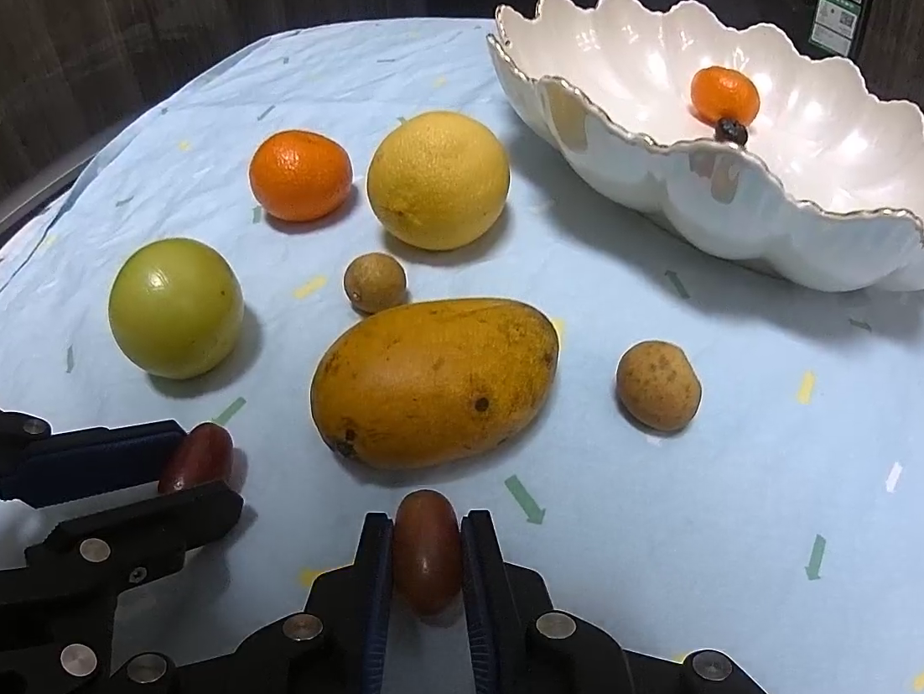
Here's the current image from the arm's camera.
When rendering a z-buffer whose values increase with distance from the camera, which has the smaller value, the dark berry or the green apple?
the green apple
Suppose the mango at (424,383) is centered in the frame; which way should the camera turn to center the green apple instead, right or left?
left
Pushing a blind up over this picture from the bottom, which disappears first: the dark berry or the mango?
the mango
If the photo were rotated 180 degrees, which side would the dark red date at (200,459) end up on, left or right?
right
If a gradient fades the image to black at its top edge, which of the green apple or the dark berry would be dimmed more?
the dark berry
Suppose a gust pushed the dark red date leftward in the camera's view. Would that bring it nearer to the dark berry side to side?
no
